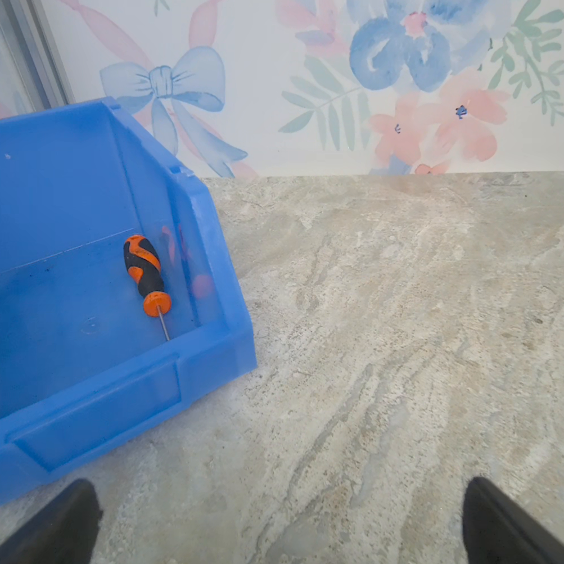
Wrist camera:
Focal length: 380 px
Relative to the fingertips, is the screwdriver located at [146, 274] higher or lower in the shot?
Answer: In the shot, the screwdriver located at [146, 274] appears higher than the fingertips.
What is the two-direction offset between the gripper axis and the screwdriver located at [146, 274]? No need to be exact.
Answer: You'd move 10 centimetres to the left and 4 centimetres down.
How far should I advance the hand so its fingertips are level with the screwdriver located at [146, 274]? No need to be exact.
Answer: Roughly 19 centimetres ahead of the tips.
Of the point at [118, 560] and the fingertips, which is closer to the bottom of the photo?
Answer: The point at [118, 560] is closer to the bottom edge than the fingertips.
